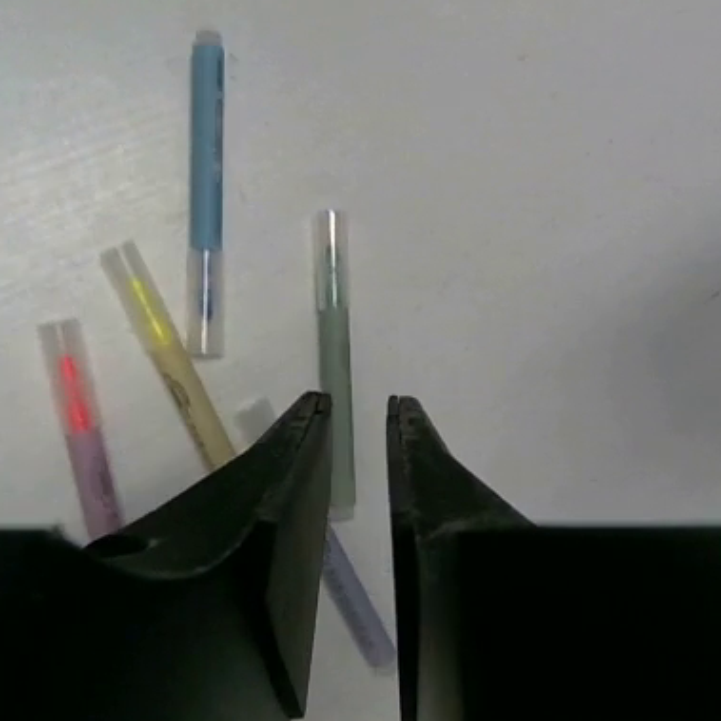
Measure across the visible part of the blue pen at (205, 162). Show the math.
Actual span ~ 12.1 cm
Endpoints: (205, 31), (205, 356)
Span in pixels = 356 - 31 = 325 px
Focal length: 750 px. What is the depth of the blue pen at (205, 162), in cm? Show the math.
Distance from the camera = focal length * actual span / span in pixels = 750 * 12.1 / 325 = 27.9 cm
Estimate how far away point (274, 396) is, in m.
0.285
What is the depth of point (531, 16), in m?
0.334
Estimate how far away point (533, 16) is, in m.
0.335
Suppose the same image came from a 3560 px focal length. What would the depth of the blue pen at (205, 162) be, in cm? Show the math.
Distance from the camera = focal length * actual span / span in pixels = 3560 * 12.1 / 325 = 132.5 cm
